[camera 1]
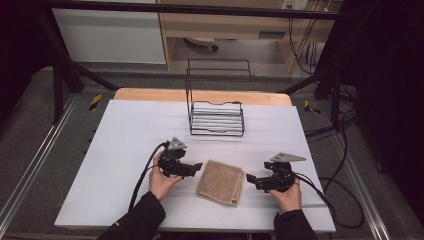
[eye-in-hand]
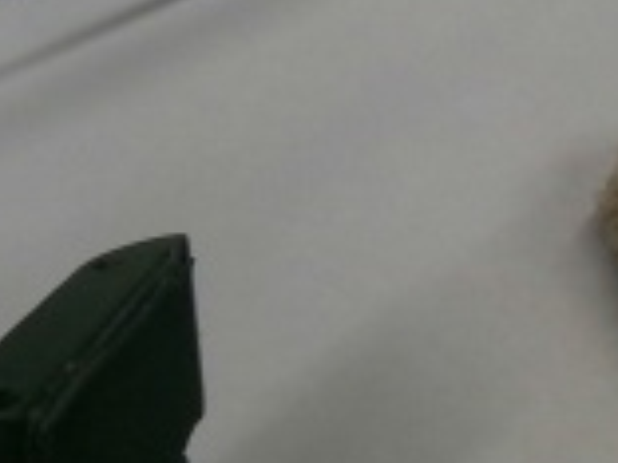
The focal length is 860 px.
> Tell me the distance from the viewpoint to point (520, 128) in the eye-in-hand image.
Approximately 0.176 metres.
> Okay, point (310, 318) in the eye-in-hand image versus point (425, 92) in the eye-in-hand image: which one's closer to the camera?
Point (310, 318) in the eye-in-hand image.
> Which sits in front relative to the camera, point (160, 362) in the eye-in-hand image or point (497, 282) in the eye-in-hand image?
Point (160, 362) in the eye-in-hand image.
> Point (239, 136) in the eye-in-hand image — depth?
Approximately 0.173 metres.
